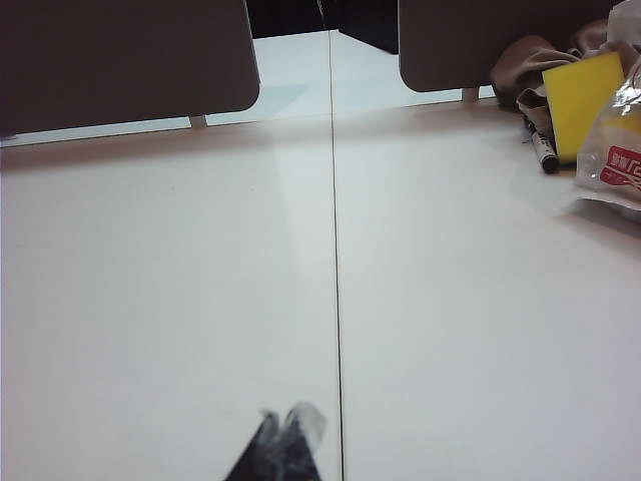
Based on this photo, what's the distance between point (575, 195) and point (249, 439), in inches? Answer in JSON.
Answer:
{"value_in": 13.9}
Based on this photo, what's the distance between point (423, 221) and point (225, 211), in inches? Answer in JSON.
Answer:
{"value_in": 7.7}
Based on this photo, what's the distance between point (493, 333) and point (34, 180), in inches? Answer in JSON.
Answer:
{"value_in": 22.5}
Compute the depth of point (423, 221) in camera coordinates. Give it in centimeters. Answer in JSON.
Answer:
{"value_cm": 40.8}
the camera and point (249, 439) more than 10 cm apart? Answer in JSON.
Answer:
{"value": true}
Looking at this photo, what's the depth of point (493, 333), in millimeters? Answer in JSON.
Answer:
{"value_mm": 289}
